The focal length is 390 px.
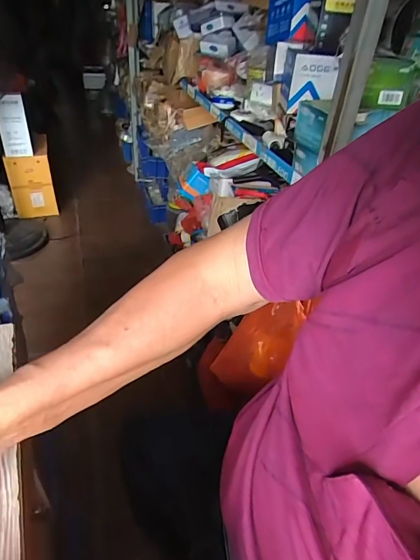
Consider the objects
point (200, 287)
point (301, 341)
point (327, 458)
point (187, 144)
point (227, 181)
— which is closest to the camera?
point (327, 458)

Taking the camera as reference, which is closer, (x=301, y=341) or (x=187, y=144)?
(x=301, y=341)

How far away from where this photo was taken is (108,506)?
106.5 centimetres

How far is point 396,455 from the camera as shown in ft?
0.705

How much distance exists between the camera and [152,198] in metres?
2.276

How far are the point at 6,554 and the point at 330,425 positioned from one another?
0.872 feet

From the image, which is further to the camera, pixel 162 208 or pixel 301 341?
pixel 162 208

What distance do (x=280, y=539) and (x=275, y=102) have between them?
82.7 centimetres

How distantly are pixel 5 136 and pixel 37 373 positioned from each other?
6.421 ft

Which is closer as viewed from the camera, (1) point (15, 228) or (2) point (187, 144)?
(2) point (187, 144)

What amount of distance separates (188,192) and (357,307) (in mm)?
1127

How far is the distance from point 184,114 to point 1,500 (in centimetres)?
143.6

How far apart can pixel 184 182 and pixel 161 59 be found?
680 millimetres

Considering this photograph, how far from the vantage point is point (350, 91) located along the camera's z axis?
1.765 ft

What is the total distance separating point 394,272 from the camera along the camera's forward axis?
230 mm

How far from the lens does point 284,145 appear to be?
82.4cm

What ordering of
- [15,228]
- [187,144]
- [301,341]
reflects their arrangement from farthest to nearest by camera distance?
1. [15,228]
2. [187,144]
3. [301,341]

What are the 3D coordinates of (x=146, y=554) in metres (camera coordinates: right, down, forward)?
(-0.161, 0.693, 0.984)

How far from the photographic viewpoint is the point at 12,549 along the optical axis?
0.994 ft

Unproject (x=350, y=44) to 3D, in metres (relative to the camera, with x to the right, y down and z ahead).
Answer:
(0.186, -0.311, 0.509)

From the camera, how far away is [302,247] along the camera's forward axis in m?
0.297

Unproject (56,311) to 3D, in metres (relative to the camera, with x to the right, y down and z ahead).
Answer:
(-0.619, 0.127, 1.570)

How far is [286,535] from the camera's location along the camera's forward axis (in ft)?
0.963
